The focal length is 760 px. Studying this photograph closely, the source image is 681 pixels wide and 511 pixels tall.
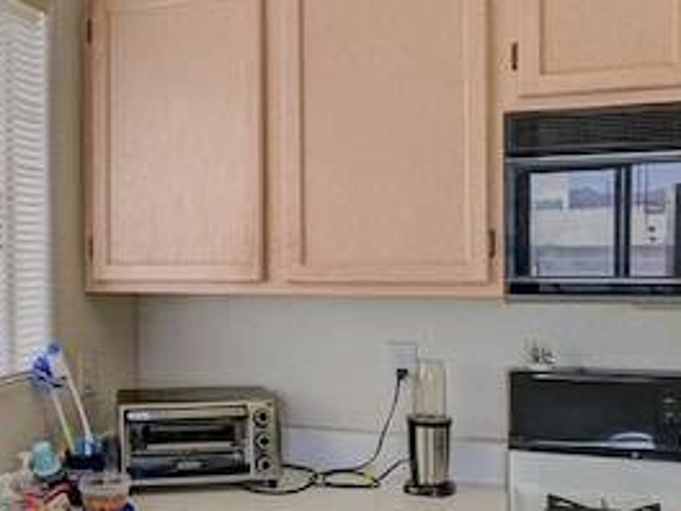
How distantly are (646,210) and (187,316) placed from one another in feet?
4.12

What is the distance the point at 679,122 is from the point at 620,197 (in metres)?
0.18

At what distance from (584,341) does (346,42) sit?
3.17ft

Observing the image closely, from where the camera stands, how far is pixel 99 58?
1941 millimetres

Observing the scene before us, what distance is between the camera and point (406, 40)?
181 centimetres

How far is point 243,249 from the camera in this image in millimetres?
1878

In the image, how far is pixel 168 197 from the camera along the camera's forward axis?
6.30ft

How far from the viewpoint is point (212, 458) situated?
1930 millimetres

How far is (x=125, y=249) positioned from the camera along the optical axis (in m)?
1.94

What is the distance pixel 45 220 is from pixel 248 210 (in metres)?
0.51

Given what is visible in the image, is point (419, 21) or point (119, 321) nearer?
point (419, 21)

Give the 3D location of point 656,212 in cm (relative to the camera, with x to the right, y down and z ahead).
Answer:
(62, -9, 167)

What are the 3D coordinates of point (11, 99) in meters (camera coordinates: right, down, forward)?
(-0.77, -0.37, 1.68)

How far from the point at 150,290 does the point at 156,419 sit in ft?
1.08

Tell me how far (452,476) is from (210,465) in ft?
2.08

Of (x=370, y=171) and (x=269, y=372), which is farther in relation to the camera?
(x=269, y=372)

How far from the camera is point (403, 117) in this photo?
1.82m

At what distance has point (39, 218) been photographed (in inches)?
70.8

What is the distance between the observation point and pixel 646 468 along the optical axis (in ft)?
6.30

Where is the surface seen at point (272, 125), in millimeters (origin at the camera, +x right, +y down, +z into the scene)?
(-179, -321, 1877)

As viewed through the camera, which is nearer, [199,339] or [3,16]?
[3,16]
